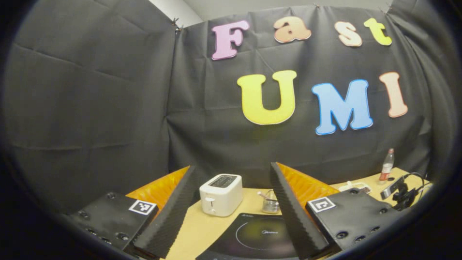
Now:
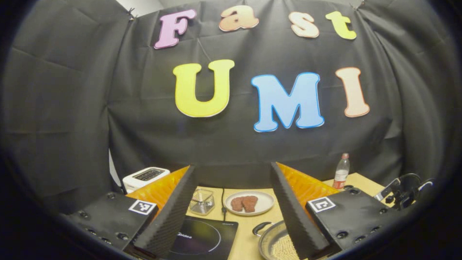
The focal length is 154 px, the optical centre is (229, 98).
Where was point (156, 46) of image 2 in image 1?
[214, 57]
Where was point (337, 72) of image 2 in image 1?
[381, 77]
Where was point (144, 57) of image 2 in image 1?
[203, 68]
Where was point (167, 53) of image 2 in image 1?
[226, 65]
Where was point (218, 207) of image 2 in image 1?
hidden
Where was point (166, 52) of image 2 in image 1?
[225, 63]
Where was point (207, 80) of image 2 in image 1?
[272, 90]
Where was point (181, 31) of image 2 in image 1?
[237, 43]
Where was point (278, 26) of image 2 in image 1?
[327, 37]
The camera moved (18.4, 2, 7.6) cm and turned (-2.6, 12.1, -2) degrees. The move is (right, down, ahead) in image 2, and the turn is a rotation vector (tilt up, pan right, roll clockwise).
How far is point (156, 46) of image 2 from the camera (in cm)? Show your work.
Match in image 1: (214, 57)
Lens distortion: too large to triangulate
Estimated depth ≈ 92.2 cm
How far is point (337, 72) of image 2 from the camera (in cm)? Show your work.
Match in image 1: (381, 77)
Lens distortion: too large to triangulate
Estimated depth ≈ 72.2 cm
